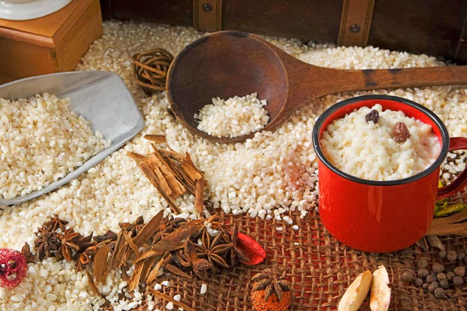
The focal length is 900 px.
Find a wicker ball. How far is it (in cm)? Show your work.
Location: (152, 69)
Edge pixels: (146, 92), (157, 48)
Size in the image = √((157 − 146)² + (92 − 48)²) = 45 px
True size ≈ 3.4 cm
Depth = focal length × true size ÷ size in the image = 900 × 3.4 ÷ 45 = 68.0 cm
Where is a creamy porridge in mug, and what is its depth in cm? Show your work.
Location: (380, 144)
Edge pixels: (319, 140), (439, 149)
Size in the image = √((439 − 319)² + (149 − 140)²) = 120 px
True size ≈ 7.3 cm
Depth = focal length × true size ÷ size in the image = 900 × 7.3 ÷ 120 = 54.8 cm
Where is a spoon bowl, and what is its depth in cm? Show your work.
Location: (225, 77)
Edge pixels: (168, 87), (282, 64)
Size in the image = √((282 − 168)² + (87 − 64)²) = 116 px
True size ≈ 8.6 cm
Depth = focal length × true size ÷ size in the image = 900 × 8.6 ÷ 116 = 66.7 cm
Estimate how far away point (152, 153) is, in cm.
63.2
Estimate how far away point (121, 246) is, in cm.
56.1
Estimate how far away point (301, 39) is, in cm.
72.8
